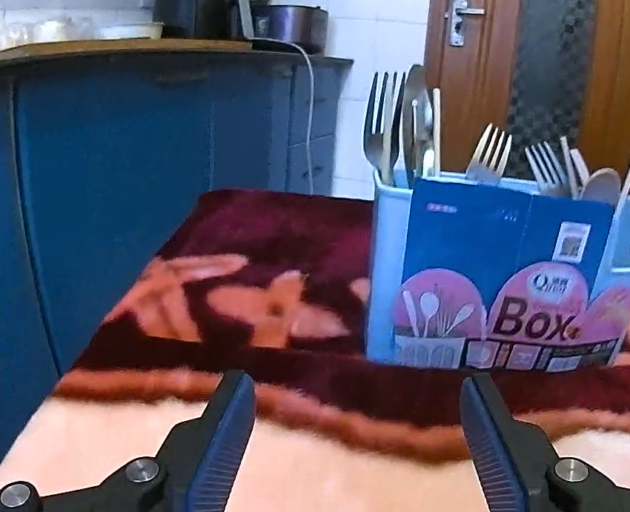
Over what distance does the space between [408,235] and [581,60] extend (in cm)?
140.4

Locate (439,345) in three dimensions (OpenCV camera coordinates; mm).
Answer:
(75, 54, 266)

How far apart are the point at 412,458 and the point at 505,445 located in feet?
0.44

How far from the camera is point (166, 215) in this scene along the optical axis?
2.826ft

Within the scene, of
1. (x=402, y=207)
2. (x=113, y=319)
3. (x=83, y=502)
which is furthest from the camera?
(x=113, y=319)

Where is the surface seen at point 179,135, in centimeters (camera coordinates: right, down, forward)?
(-26.5, -23.2, 84.0)

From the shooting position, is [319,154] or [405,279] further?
[319,154]

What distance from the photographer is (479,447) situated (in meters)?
0.10

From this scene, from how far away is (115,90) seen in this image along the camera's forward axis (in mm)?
651

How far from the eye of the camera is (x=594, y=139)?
1.28 meters

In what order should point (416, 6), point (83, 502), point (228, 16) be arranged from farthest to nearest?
point (416, 6) > point (228, 16) > point (83, 502)

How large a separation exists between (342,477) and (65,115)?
616 millimetres

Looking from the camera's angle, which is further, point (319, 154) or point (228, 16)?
point (319, 154)

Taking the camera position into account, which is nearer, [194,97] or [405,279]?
[405,279]

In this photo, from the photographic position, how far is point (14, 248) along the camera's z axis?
545 mm

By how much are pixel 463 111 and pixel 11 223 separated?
134.5 centimetres

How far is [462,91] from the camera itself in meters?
1.40

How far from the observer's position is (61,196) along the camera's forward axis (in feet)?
1.99

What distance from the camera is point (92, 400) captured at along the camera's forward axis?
0.747 feet

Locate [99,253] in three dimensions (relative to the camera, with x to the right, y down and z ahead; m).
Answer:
(-0.363, -0.004, 0.710)

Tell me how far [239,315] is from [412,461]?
0.17 metres

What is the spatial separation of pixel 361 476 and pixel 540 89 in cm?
146.6

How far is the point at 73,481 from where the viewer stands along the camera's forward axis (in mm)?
176
